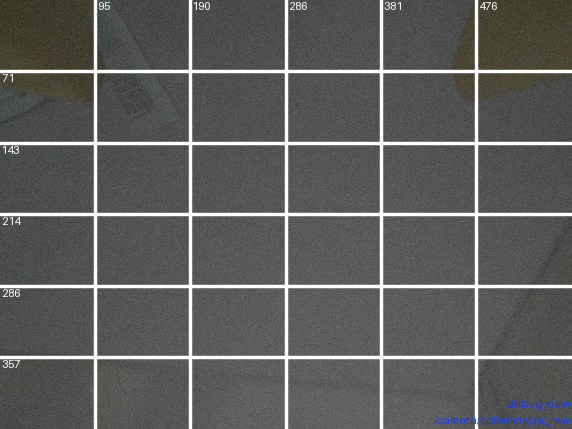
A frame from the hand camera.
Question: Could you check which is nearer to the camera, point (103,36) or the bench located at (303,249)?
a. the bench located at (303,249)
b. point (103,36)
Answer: b. point (103,36)

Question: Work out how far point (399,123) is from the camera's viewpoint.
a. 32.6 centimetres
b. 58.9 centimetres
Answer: a. 32.6 centimetres

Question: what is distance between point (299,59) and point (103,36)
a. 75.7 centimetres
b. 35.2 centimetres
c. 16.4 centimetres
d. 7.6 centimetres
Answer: c. 16.4 centimetres

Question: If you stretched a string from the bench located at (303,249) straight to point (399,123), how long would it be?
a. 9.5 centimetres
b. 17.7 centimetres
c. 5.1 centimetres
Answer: b. 17.7 centimetres

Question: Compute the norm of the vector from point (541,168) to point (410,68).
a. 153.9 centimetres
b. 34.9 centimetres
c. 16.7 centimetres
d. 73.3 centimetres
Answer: c. 16.7 centimetres

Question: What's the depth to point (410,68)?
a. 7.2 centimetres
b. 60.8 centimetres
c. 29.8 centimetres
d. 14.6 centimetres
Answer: c. 29.8 centimetres

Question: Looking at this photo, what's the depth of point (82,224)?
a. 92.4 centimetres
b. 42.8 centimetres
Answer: b. 42.8 centimetres

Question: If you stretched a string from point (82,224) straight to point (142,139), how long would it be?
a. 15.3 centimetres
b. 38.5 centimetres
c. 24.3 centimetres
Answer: a. 15.3 centimetres

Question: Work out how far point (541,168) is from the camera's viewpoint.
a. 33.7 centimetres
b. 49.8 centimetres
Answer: a. 33.7 centimetres

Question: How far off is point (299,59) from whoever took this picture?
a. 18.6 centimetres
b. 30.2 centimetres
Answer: b. 30.2 centimetres

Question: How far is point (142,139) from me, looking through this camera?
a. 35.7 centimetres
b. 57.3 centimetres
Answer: a. 35.7 centimetres

